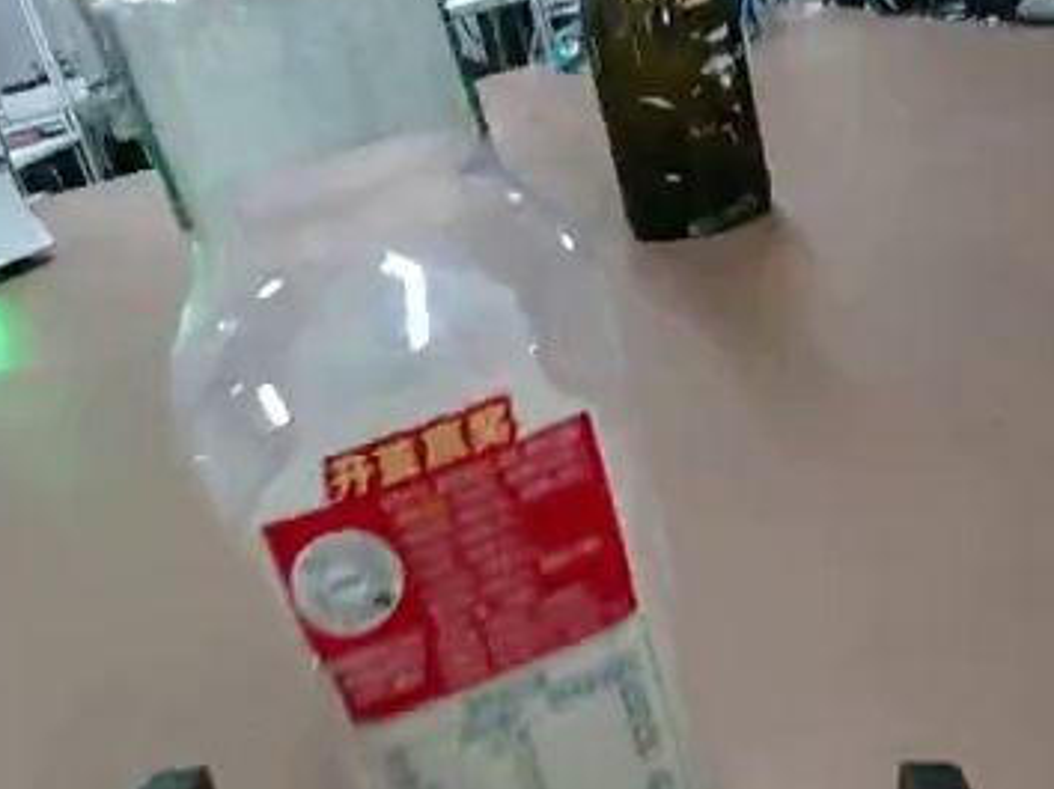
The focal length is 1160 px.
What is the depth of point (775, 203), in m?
0.67
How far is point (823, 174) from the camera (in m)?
0.71
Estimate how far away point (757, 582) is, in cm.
30.8
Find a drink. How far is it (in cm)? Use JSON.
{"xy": [394, 391], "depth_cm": 12.3}
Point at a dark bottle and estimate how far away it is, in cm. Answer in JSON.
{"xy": [659, 1], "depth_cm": 60.5}
